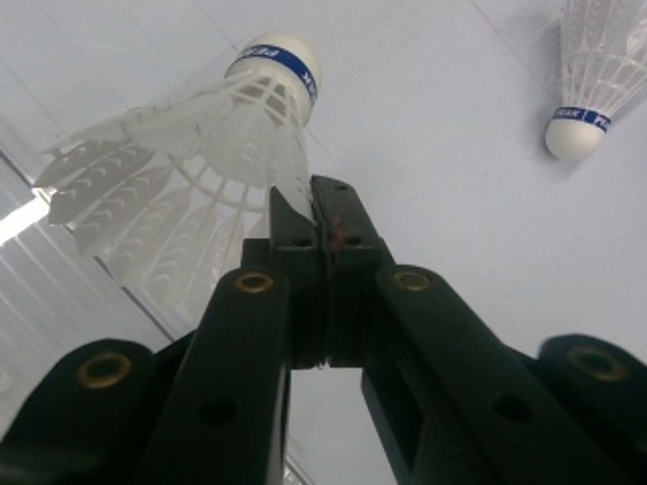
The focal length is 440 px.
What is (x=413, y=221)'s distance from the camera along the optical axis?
232 mm

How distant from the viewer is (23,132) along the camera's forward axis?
190 millimetres

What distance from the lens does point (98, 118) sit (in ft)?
0.653

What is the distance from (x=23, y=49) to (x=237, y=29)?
10.2cm

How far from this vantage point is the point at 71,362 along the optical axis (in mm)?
58

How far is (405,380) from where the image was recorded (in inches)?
2.74

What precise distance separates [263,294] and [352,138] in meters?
0.166

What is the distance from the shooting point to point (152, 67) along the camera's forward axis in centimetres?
20.7

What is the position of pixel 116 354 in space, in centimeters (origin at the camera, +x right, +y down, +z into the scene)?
(-3.0, 1.6, 6.1)

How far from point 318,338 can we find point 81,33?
0.199m

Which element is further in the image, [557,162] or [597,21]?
[557,162]

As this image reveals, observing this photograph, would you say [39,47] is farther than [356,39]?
No

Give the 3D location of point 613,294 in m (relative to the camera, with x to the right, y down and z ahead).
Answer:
(0.159, 0.029, 0.255)

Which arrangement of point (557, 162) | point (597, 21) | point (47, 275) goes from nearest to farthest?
point (47, 275) → point (597, 21) → point (557, 162)

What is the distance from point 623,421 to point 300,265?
5.5 centimetres

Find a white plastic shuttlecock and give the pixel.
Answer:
(201, 160)

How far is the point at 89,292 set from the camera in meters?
0.191

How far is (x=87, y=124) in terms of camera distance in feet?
0.649
